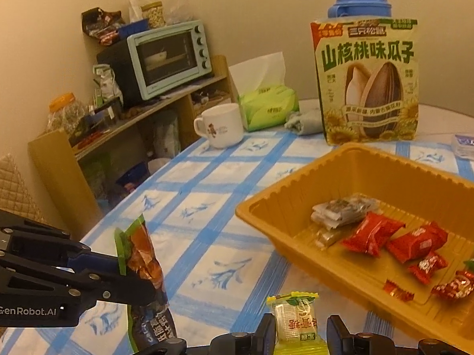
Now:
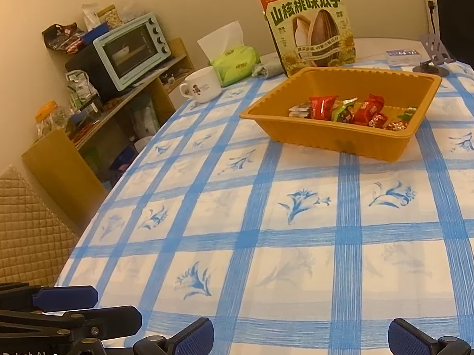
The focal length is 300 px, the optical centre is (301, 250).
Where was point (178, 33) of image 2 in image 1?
[224, 50]
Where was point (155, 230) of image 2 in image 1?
[99, 341]
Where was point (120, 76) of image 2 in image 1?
[149, 84]
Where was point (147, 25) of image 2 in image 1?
[191, 33]
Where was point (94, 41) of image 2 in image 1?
[129, 38]
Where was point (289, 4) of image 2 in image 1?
[348, 46]
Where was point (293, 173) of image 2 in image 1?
hidden
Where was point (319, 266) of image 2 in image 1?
out of view
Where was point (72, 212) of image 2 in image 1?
[67, 219]
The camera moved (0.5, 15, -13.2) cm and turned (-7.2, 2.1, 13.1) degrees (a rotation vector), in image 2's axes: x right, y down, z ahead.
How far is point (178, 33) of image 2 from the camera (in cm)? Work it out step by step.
Match in image 1: (224, 50)
Lens distortion: too large to triangulate
Depth by eye ≈ 115.0 cm
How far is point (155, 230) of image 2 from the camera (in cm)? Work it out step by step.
Match in image 1: (99, 341)
Lens distortion: too large to triangulate
Depth by eye ≈ 41.0 cm
